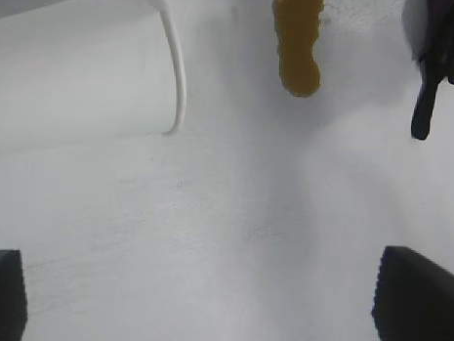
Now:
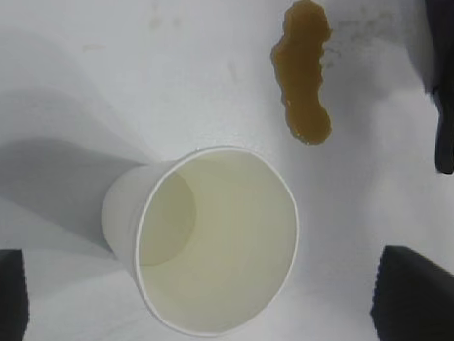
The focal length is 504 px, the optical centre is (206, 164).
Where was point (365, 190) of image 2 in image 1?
[343, 147]
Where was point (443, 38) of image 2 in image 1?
[438, 8]
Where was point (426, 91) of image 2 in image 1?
[413, 58]
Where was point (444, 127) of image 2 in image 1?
[424, 95]
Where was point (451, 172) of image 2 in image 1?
[424, 138]
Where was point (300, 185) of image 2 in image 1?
[283, 135]
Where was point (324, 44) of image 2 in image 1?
out of view
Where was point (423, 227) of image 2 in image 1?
[390, 187]
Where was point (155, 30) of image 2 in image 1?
out of view
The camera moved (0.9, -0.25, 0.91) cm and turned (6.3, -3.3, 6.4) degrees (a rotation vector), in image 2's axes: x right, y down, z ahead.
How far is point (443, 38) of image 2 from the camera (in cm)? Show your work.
Same point in image 1: (438, 8)
Lens distortion: small
Corrected for the turn = (438, 8) rotated by (-6.3, 3.3, -6.4) degrees = (450, 37)
Parallax in x = 450 − 443 = 7 px, too small to triangulate
Estimated depth ≈ 31.2 cm
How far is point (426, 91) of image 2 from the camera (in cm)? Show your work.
Same point in image 1: (413, 58)
Lens distortion: small
Corrected for the turn = (413, 58) rotated by (-6.3, 3.3, -6.4) degrees = (433, 89)
Parallax in x = 433 − 426 = 7 px, too small to triangulate
Estimated depth ≈ 33.5 cm
